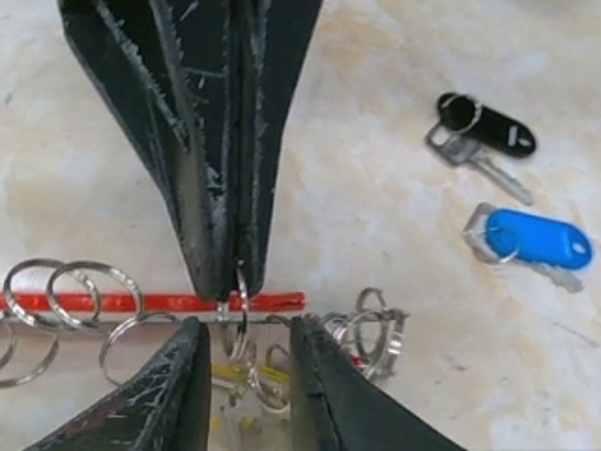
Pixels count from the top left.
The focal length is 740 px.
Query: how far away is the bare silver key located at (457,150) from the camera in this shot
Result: Approx. 31.6 cm.
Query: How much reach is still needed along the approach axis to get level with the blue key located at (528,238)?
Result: Approx. 10.9 cm.
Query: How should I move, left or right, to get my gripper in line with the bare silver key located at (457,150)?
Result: Right.
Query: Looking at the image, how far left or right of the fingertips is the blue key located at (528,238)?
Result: 10.8 cm right.
